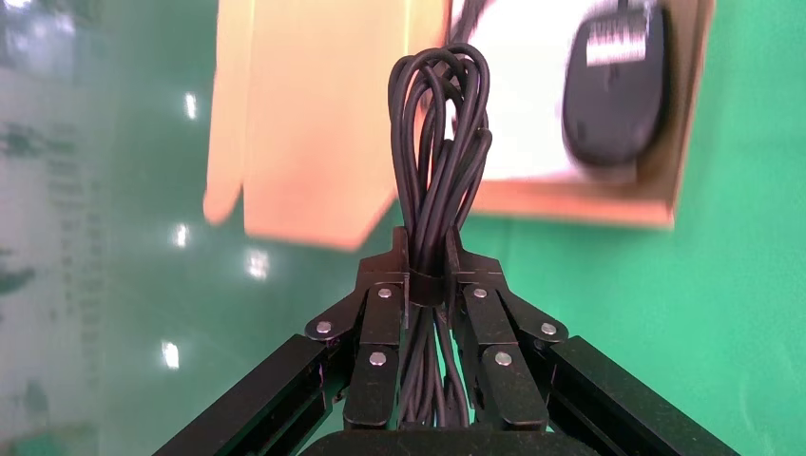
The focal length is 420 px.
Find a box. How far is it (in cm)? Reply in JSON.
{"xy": [581, 203], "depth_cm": 26.7}
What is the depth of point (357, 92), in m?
0.355
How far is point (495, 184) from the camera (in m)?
0.300
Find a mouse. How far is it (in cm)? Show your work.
Position in the image: (612, 95)
Opposite edges: (564, 87), (668, 87)
Span in the image = 668 − 564 = 104 px
Actual span ≈ 5.8 cm
Depth = focal length × actual span ÷ span in the image = 420 × 5.8 ÷ 104 = 23.4 cm
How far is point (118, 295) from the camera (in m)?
0.627
